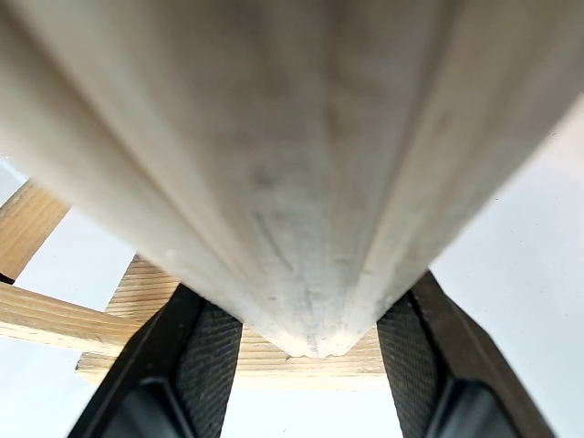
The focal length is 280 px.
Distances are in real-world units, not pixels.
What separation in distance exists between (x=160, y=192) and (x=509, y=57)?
0.051m

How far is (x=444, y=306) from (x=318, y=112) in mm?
52

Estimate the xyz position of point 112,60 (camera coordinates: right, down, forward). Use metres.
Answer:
(-0.022, -0.020, 0.032)

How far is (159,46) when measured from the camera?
31mm

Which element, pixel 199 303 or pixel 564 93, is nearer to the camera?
pixel 564 93

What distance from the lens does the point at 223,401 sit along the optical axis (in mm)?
74

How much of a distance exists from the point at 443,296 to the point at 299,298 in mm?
34

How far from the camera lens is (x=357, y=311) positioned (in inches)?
2.88

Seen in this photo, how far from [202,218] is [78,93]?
0.075 feet

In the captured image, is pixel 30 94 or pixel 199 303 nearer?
pixel 30 94

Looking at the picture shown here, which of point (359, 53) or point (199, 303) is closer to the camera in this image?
point (359, 53)

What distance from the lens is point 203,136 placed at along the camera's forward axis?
0.037 metres

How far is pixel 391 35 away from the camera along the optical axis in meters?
0.030

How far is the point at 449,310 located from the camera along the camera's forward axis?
62mm

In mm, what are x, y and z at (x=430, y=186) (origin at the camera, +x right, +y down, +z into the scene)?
(21, -8, 45)

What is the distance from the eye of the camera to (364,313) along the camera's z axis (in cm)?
7.4

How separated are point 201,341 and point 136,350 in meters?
0.013

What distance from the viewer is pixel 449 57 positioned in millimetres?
33

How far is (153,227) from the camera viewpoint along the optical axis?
0.164ft

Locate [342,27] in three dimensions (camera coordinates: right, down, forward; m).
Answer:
(0.005, -0.023, 0.030)

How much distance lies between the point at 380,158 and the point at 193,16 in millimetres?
28
